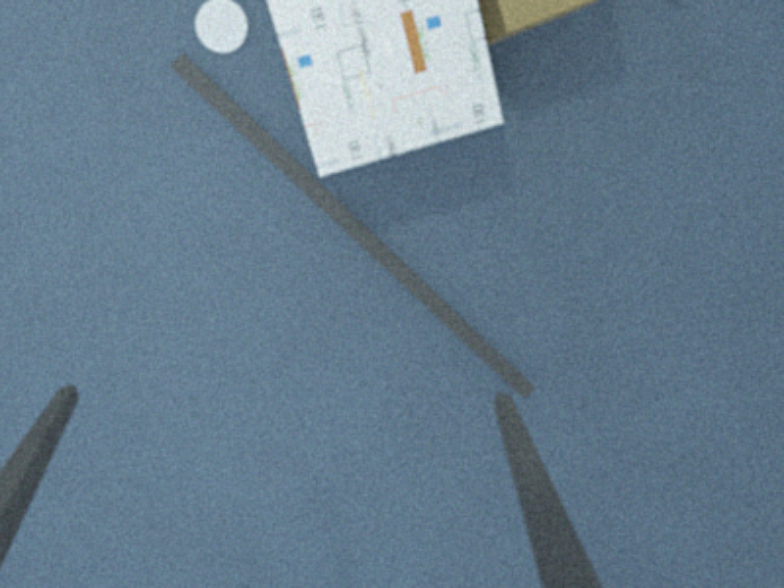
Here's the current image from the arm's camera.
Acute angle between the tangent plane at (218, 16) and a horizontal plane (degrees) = 0
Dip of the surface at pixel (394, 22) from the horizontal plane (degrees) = 0
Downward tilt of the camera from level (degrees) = 71
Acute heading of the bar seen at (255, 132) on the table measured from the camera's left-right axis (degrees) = 45
